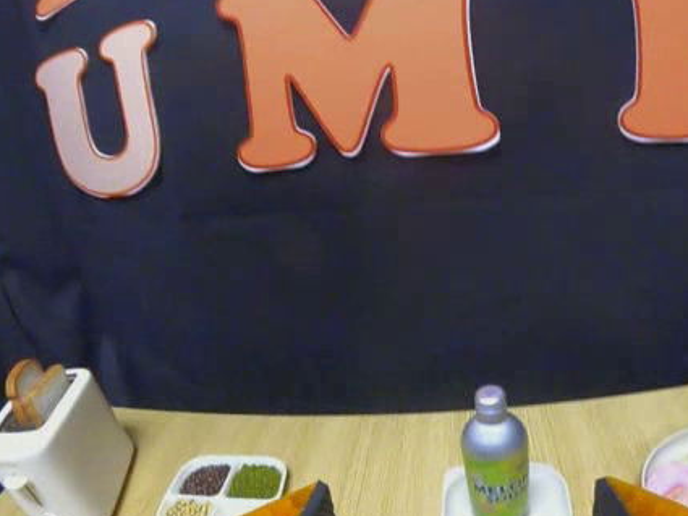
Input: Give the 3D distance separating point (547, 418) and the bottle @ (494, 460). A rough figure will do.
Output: 25 centimeters.
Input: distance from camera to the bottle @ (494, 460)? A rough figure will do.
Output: 41 centimeters.
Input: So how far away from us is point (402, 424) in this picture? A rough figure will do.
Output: 68 centimeters.
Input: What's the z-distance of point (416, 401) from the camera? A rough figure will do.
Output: 81 centimeters.
